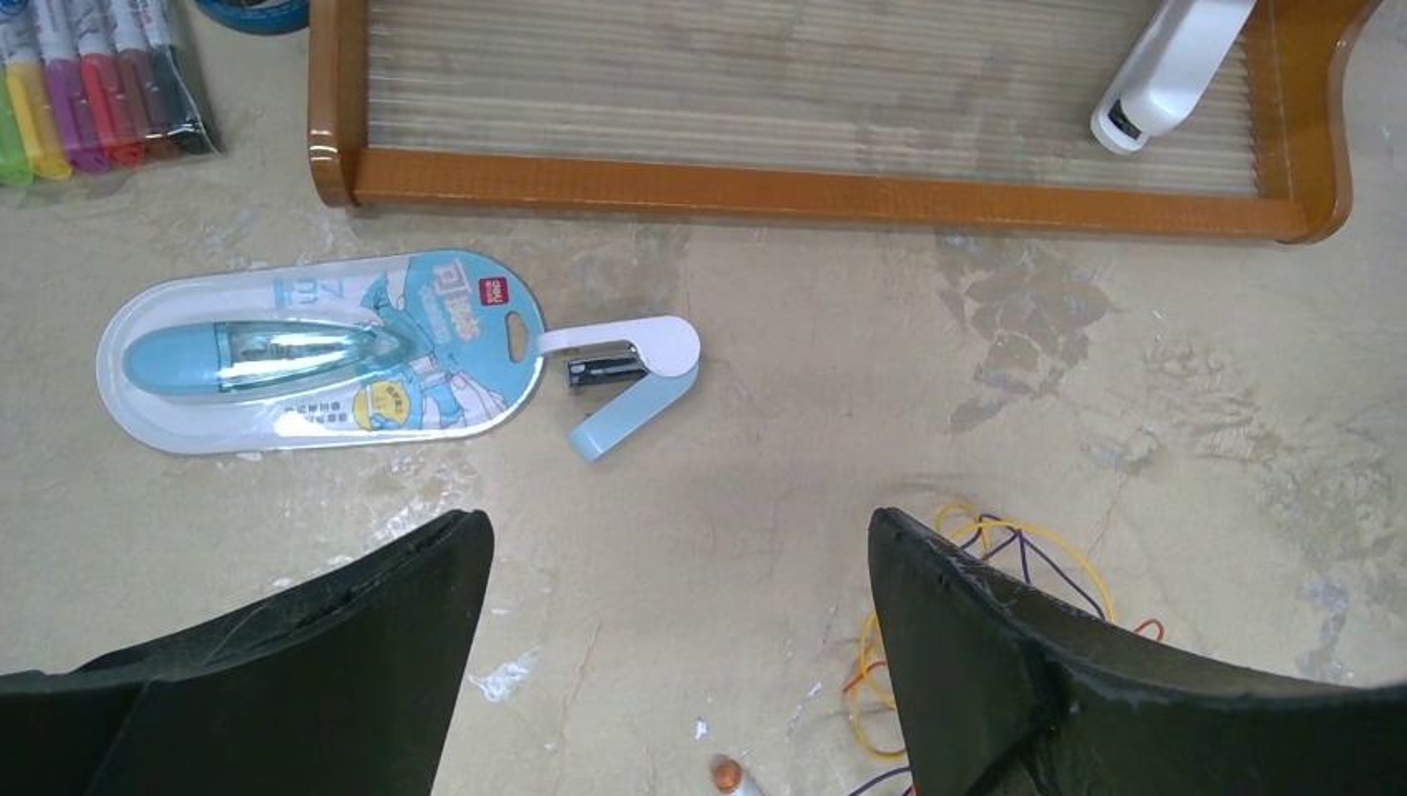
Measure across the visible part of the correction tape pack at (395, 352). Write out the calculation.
Real size ≈ 23.4 cm
Endpoints: (100, 349), (699, 357)
Size in pixels = √((699 - 100)² + (357 - 349)²) = 599 px
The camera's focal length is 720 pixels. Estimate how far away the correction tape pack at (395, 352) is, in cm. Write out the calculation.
Depth = focal length · real size / size in pixels = 720 · 23.4 / 599 = 28.1 cm
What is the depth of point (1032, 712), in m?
0.075
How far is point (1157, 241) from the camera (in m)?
0.384
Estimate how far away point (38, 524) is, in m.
0.267
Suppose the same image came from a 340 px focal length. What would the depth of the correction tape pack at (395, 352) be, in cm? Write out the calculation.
Depth = focal length · real size / size in pixels = 340 · 23.4 / 599 = 13.3 cm
